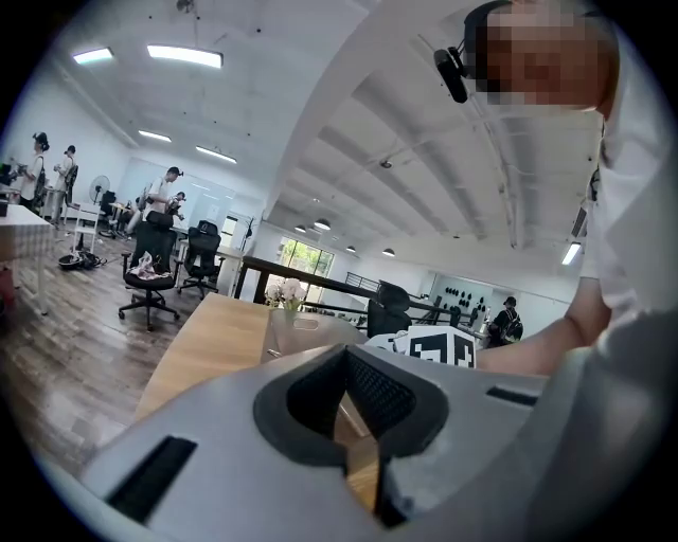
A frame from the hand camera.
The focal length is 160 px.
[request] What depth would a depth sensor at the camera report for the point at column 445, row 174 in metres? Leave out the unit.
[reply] 2.61
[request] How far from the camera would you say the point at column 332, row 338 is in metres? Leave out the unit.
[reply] 0.46
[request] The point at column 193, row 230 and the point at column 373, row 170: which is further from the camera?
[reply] point at column 373, row 170
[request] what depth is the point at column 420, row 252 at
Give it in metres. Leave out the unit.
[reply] 5.54
